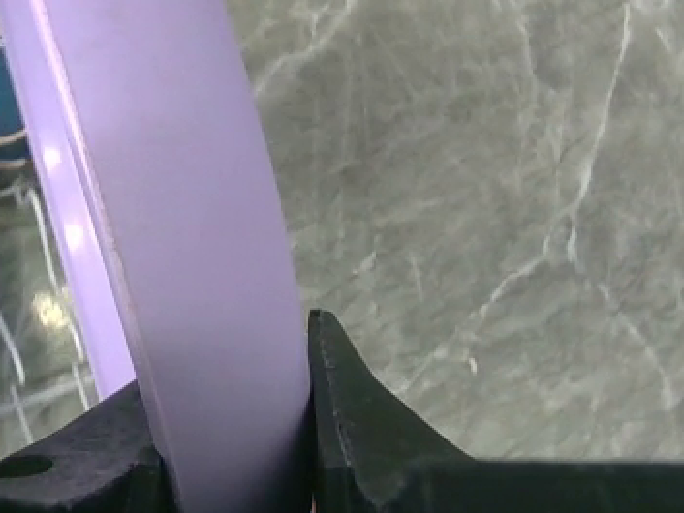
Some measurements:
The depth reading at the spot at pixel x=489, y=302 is 44.9 cm.
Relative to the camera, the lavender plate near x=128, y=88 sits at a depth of 7.7 cm.
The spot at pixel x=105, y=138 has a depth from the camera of 7.5 cm.
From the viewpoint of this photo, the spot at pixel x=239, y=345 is 8.8 cm away.
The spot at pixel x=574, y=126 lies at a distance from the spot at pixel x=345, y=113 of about 13.8 cm.
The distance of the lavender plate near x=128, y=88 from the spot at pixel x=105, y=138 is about 0.6 cm.
